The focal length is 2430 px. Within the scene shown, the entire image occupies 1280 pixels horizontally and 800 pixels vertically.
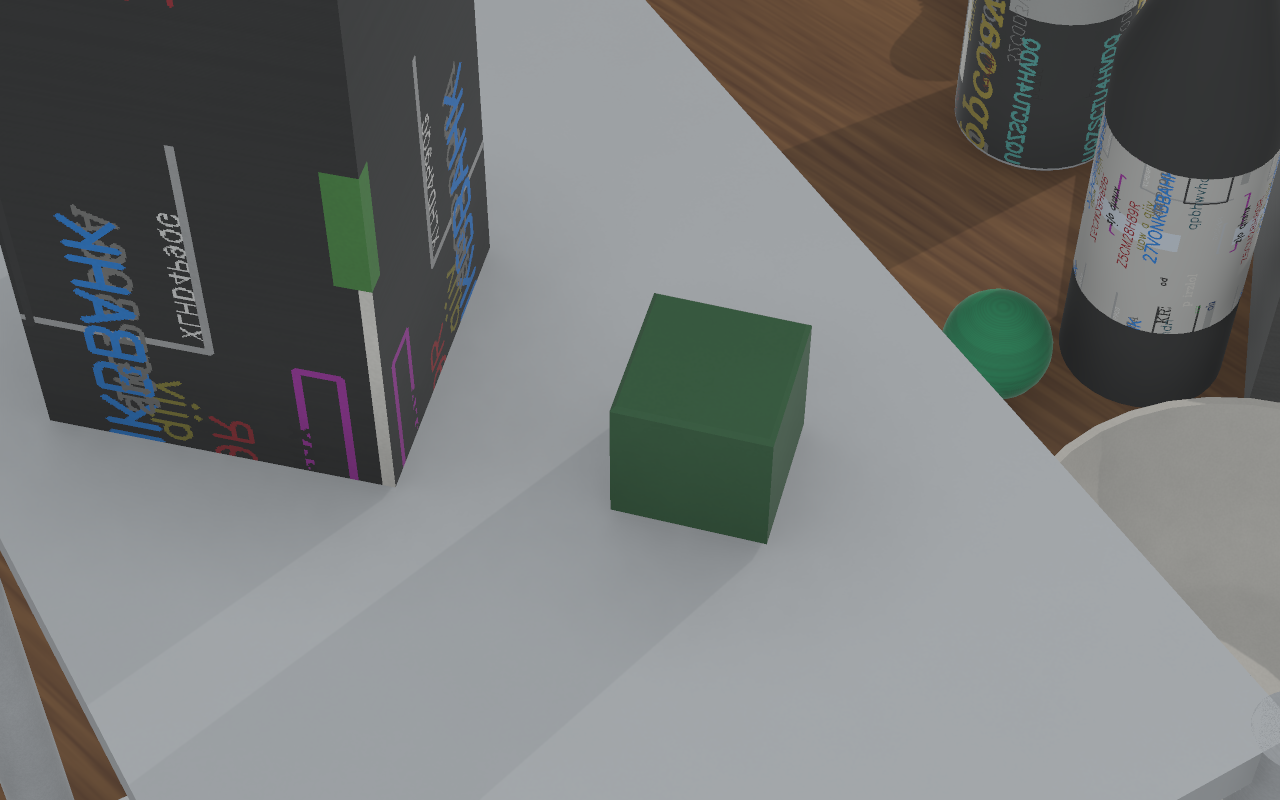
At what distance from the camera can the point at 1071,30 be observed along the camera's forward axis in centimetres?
89.5

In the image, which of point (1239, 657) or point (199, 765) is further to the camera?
point (1239, 657)

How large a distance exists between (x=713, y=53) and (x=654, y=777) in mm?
588

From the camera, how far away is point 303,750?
45.7 cm

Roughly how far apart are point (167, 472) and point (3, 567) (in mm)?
352

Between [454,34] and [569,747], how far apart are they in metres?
0.14

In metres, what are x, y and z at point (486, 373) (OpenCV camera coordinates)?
(-0.033, -0.006, 0.518)

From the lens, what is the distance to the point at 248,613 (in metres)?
0.48

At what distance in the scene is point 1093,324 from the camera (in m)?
0.86

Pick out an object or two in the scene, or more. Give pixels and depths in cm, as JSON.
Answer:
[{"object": "block", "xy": [708, 417], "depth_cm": 46.7}]

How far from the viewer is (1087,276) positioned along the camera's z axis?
0.85m

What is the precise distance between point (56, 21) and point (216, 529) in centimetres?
11.8

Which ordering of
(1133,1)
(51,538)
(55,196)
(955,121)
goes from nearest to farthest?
(55,196) < (51,538) < (1133,1) < (955,121)

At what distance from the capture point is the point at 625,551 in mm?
487

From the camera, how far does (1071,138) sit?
938mm

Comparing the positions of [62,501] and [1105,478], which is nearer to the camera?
[62,501]

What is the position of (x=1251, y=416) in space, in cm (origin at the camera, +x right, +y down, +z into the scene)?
(20.6, 0.6, 81.6)

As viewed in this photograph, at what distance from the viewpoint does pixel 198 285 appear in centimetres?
46.3
